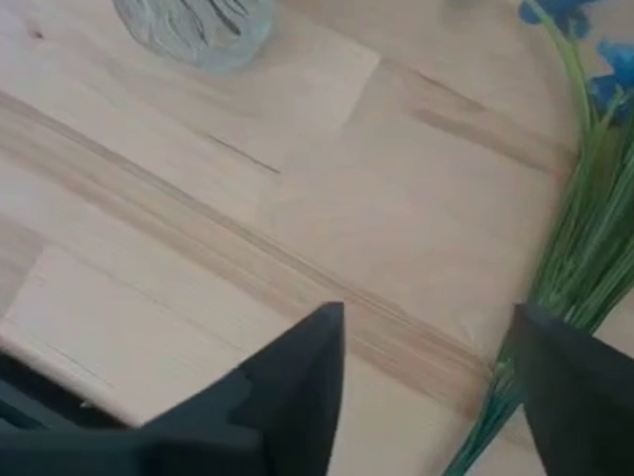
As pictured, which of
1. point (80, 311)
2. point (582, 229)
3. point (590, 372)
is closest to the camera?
point (590, 372)

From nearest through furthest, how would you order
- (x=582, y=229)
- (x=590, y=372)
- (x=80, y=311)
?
(x=590, y=372) → (x=582, y=229) → (x=80, y=311)

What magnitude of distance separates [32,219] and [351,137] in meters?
0.137

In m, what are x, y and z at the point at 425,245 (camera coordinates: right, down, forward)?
(0.045, 0.003, 0.209)

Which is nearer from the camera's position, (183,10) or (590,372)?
(590,372)

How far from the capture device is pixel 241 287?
0.702ft

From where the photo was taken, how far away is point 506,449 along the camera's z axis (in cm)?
19.5

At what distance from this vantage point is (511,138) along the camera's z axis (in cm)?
20.8

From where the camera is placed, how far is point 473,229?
20.7 cm

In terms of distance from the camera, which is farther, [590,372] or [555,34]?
[555,34]

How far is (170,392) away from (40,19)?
170 mm

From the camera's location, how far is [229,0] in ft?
0.683

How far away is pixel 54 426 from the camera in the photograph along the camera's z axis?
217 mm

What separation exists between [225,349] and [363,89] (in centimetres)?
12.2

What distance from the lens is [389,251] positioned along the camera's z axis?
210 mm

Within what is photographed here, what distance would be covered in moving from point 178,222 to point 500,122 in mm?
141

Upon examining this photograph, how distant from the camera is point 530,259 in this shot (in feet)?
0.666

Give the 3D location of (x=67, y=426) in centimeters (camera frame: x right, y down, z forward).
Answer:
(-9.8, 7.4, 21.7)

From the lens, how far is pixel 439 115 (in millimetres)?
213

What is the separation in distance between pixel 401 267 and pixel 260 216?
0.062 meters

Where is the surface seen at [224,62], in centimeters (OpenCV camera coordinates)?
(-3.9, -7.5, 22.3)

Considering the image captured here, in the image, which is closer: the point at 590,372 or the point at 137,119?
the point at 590,372

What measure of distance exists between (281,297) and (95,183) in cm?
9.2
